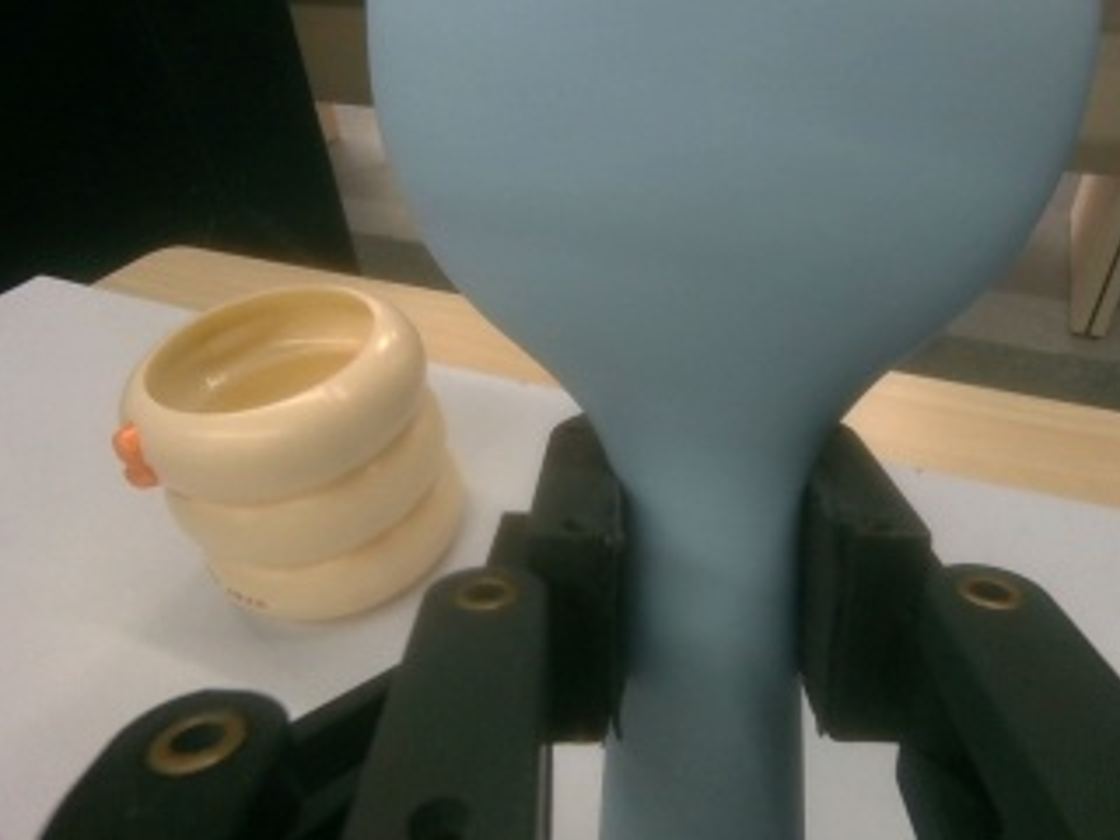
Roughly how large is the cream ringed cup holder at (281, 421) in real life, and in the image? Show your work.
Actual span ≈ 12.5 cm
Edges: (240, 303), (335, 618)
Apparent span = √((335 - 240)² + (618 - 303)²) = 329 px
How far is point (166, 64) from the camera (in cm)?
103.2
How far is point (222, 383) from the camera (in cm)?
28.9
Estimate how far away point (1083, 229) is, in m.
1.672
